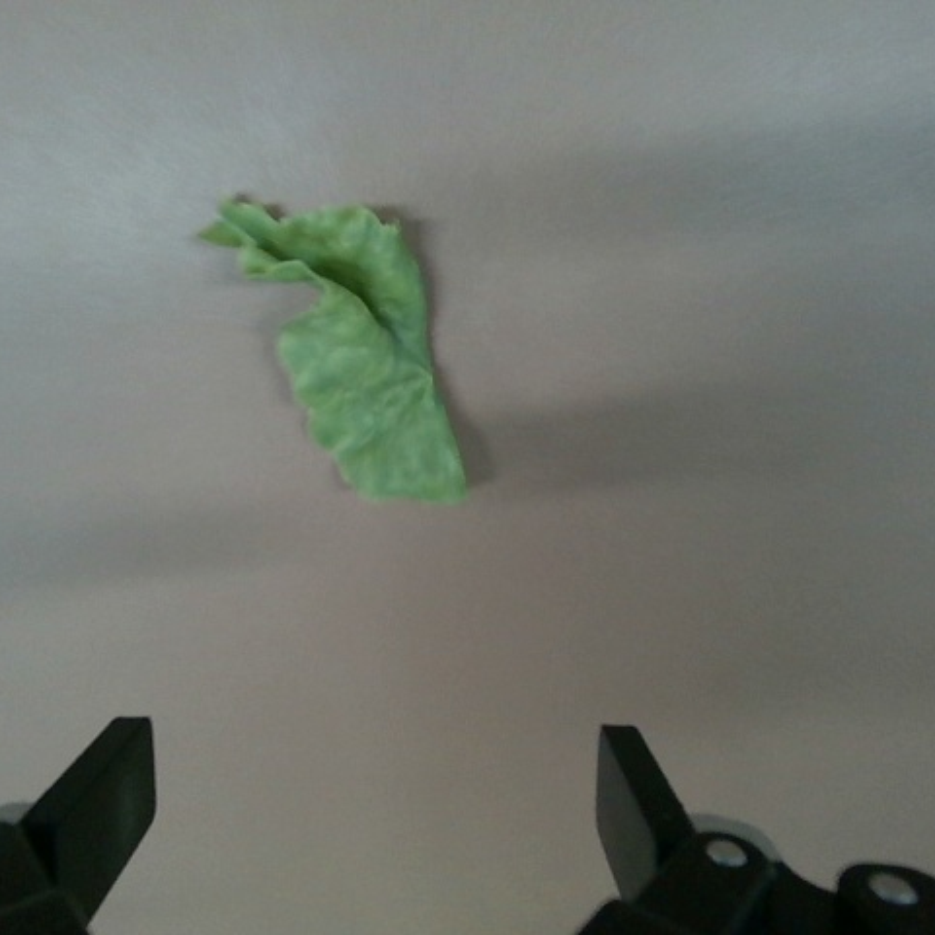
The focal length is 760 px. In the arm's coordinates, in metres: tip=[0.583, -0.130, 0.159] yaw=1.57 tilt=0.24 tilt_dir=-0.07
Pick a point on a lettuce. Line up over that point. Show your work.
Lettuce: at (363, 351)
Spot straight below the gripper: (406, 498)
Gap right in the picture ≈ -0.015 m
Gap up in the picture ≈ 0.064 m
Picture right, in the arm's axes = (cos(yaw), sin(yaw)) = (cos(1.57), sin(1.57)) = (0.001, 1.000)
Picture up, in the arm's axes = (-sin(yaw), cos(yaw)) = (-1.000, 0.001)
Move = gap right × picture right + gap up × picture up = -0.015 × (0.001, 1.000) + 0.064 × (-1.000, 0.001) = (-0.064, -0.015) m
Target = tip + move = (0.583, -0.130) + (-0.064, -0.015) = (0.519, -0.145) m
Length of the move = √((-0.064)² + (-0.015)²) = 0.066 m
Lined up before the move (within 0.02 m)? 0.066 ≥ 0.02, so no
